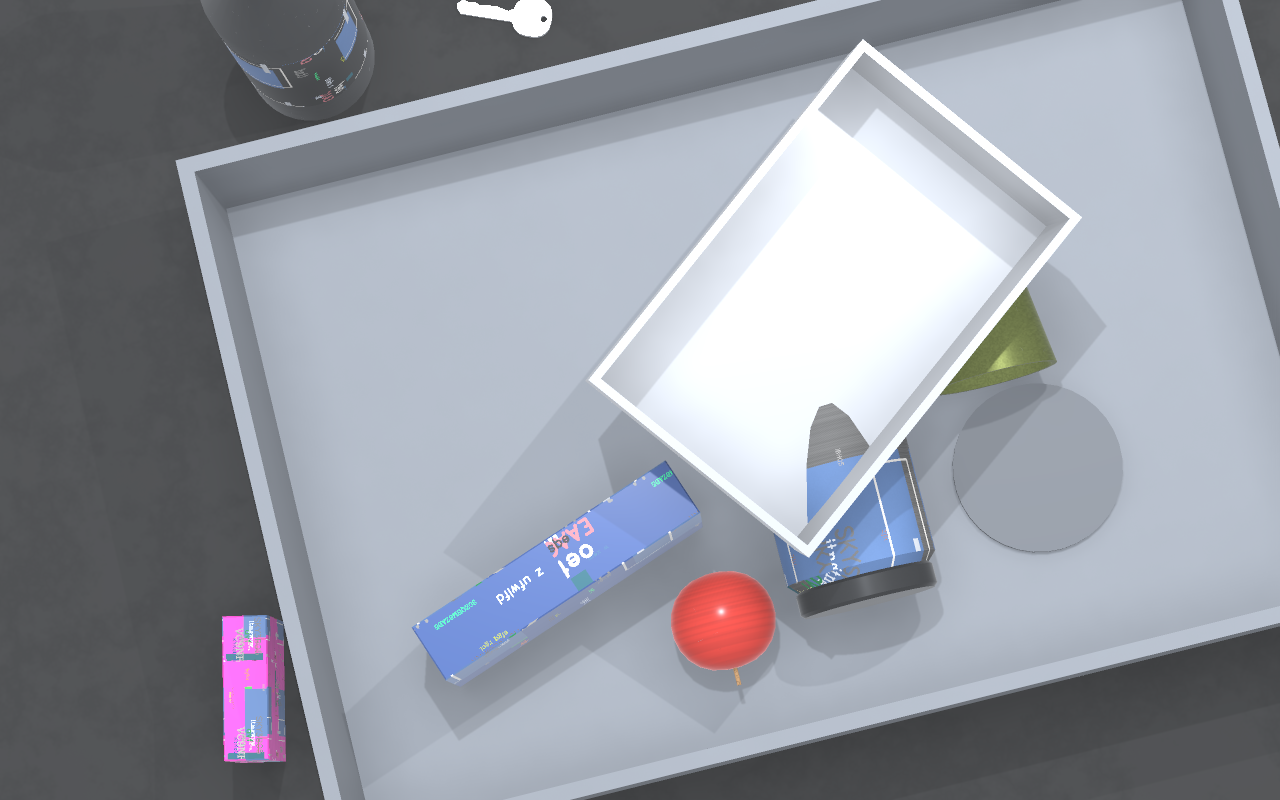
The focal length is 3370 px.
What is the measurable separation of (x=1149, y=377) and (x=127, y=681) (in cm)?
62.6

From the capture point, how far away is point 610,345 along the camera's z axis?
1.992 m

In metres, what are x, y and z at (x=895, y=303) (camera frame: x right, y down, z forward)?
(0.144, -0.054, 1.897)

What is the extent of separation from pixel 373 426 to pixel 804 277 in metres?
0.280

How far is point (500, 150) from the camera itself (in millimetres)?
2008

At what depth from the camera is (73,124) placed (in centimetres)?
202.2

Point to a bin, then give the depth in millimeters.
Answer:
[833, 293], 1896 millimeters

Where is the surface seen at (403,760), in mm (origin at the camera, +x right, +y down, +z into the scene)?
(-138, 210, 1966)

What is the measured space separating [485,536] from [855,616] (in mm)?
222

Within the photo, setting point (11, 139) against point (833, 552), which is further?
point (11, 139)

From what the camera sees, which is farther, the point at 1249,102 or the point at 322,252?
the point at 322,252

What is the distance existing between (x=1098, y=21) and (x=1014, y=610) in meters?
0.355

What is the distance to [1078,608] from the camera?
1.964 metres

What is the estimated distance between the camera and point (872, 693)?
1.962m

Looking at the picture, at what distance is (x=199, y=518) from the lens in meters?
1.990

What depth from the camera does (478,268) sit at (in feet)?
6.562

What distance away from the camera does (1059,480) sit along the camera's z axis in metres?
1.970

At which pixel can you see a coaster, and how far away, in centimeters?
[1037, 467], 197.1 centimeters
